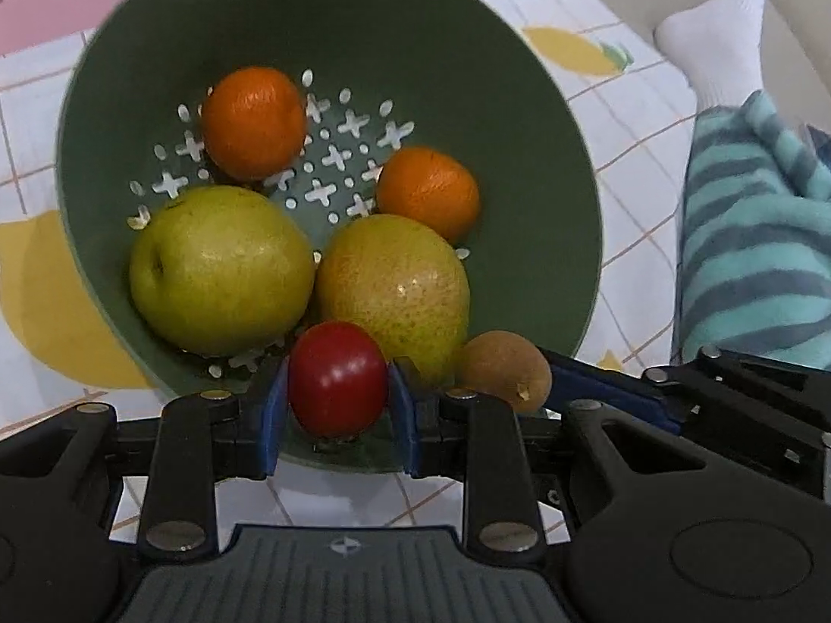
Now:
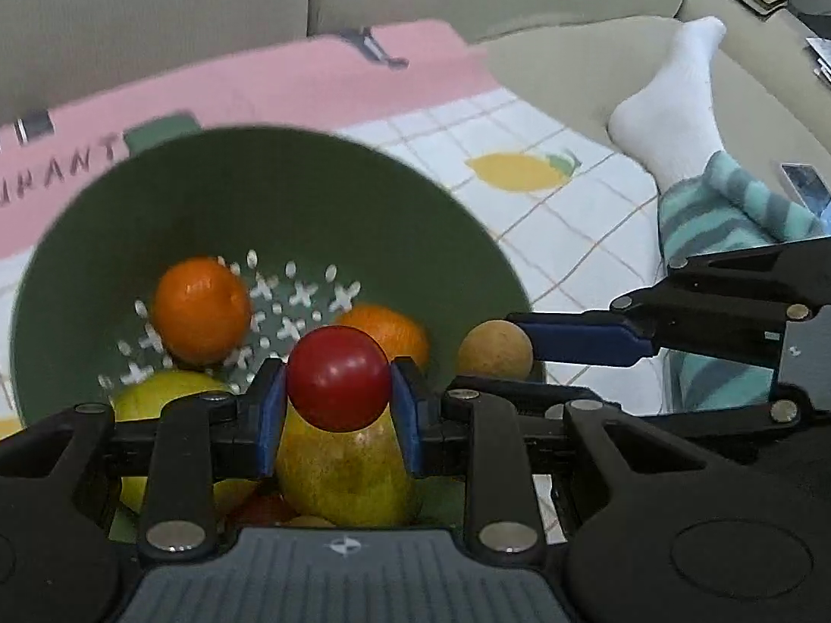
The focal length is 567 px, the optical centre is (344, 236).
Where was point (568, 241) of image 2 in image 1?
[613, 131]
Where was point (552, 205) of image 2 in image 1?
[602, 92]
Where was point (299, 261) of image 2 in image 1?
[355, 88]
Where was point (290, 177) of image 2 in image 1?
[370, 1]
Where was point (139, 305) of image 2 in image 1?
[182, 110]
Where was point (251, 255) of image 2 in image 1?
[307, 73]
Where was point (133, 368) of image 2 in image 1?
[166, 177]
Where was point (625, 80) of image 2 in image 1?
out of view
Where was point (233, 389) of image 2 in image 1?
[271, 212]
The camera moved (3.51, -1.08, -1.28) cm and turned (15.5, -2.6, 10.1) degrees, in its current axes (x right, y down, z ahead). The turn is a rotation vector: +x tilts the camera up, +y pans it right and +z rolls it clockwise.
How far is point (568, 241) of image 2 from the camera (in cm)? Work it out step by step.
Same point in image 1: (613, 131)
Lens distortion: too large to triangulate
Depth ≈ 33.3 cm
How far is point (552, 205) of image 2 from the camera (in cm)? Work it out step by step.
Same point in image 1: (602, 92)
Lens distortion: too large to triangulate
Depth ≈ 35.2 cm
